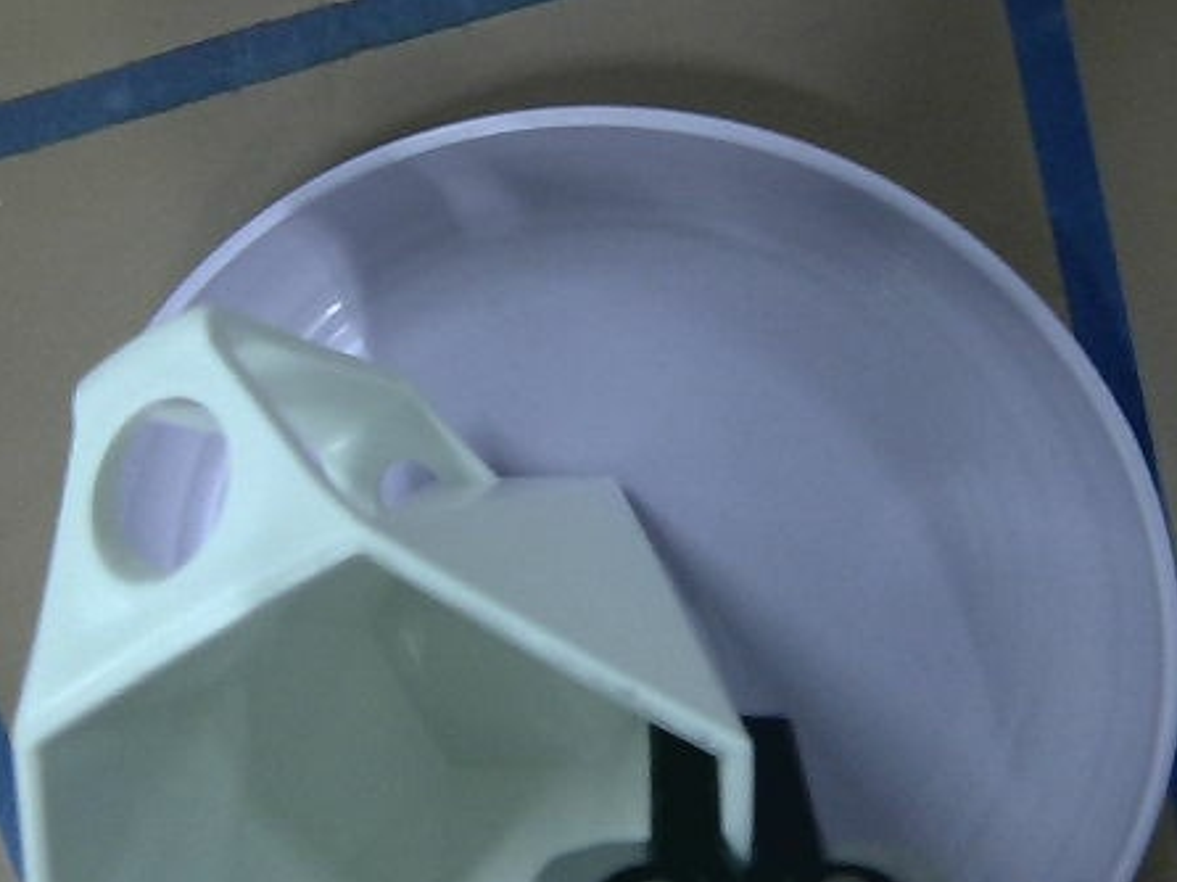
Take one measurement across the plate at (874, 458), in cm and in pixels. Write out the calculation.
Real size ≈ 16.8 cm
Edge pixels: (402, 144), (1170, 759)
Apparent size = √((1170 − 402)² + (759 − 144)²) = 984 px
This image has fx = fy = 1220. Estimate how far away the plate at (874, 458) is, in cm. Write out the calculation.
Distance from the camera = focal length × real size / apparent size = 1220 × 16.8 / 984 = 20.8 cm
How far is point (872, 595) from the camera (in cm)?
23.1
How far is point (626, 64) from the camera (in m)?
0.220
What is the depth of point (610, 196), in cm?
21.3
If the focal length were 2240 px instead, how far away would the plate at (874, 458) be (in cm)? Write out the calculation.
Distance from the camera = focal length × real size / apparent size = 2240 × 16.8 / 984 = 38.2 cm
